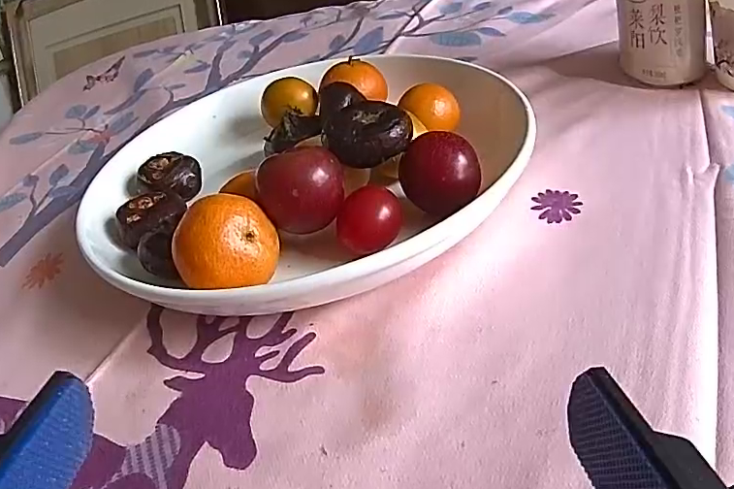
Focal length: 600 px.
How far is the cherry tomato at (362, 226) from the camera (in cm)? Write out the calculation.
Actual size: about 3.1 cm
Edge pixels: (344, 245), (394, 195)
Size in the image = sqrt((394 - 344)^2 + (245 - 195)^2) = 71 px
Distance from the camera = focal length * actual size / size in the image = 600 * 3.1 / 71 = 26.2 cm
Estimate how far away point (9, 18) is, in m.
1.394
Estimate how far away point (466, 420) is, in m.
0.196
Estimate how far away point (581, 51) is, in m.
0.425
